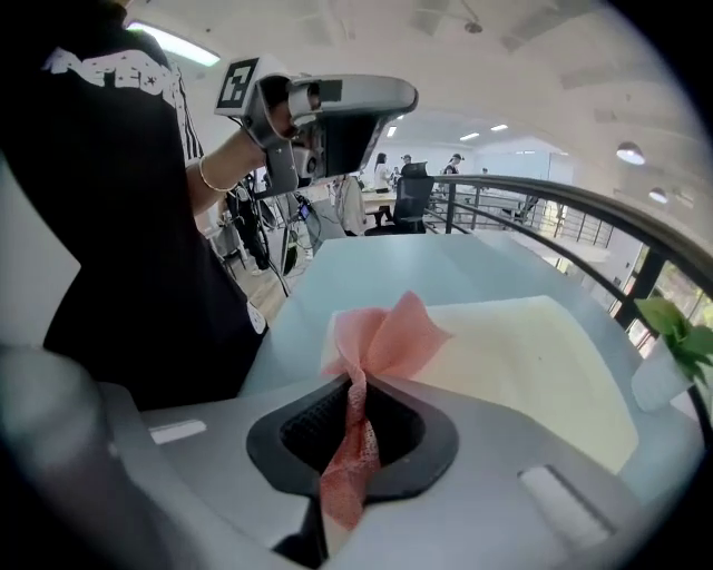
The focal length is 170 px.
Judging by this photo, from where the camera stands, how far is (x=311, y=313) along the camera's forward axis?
307 millimetres

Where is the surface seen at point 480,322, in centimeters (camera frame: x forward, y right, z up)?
(23.9, 20.8, -5.2)

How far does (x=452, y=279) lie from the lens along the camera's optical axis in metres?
0.354

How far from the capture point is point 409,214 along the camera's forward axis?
1601 millimetres

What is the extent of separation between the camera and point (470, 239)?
55.8 centimetres

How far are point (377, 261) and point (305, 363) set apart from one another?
33.2 cm

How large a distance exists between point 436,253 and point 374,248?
192mm

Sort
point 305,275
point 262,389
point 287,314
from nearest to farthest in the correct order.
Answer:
point 262,389 → point 287,314 → point 305,275

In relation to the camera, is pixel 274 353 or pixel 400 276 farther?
pixel 400 276

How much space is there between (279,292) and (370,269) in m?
1.811

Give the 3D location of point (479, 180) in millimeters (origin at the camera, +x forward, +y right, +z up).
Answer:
(782, 763, 673)

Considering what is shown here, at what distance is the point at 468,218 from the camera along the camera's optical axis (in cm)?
310.9

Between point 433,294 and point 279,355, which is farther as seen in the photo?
point 433,294

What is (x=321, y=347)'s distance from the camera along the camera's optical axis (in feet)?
0.788

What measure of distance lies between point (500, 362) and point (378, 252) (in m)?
0.416

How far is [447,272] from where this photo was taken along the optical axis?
38.4 cm

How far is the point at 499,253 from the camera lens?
1.475 feet
